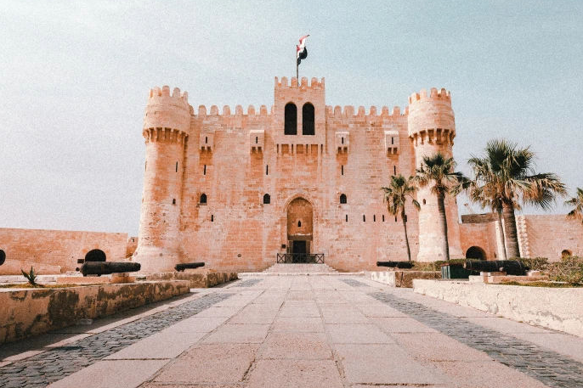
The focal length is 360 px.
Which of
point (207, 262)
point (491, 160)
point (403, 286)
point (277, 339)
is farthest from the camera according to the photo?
point (207, 262)

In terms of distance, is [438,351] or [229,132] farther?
[229,132]

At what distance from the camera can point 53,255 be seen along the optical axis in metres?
25.5

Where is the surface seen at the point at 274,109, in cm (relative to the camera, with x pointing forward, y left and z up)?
(2645, 126, 617)

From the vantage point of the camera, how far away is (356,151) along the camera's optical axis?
26.2 metres

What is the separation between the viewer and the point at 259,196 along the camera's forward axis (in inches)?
1016

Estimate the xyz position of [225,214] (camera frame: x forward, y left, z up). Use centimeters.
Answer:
(2562, 463, -143)

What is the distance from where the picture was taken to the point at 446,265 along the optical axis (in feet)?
39.4

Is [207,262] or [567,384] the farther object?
[207,262]

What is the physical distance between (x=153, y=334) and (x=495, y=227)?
25903mm

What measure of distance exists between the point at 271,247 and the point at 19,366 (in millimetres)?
22421

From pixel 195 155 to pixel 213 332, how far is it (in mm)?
23326

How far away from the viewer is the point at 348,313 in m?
5.55

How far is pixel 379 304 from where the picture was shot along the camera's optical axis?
6687 mm

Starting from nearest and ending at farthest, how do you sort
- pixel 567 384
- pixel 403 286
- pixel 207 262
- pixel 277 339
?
pixel 567 384, pixel 277 339, pixel 403 286, pixel 207 262

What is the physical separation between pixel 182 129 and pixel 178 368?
24.4 meters

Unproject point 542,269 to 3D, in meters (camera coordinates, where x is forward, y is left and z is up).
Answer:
(11.19, -7.84, -2.36)

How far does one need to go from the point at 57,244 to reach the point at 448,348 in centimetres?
2873

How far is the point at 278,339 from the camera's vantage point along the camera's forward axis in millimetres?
3791

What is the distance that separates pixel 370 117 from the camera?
2675 centimetres

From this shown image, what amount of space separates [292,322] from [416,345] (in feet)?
5.87

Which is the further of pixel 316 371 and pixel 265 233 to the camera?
pixel 265 233

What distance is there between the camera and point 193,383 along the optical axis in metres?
2.44
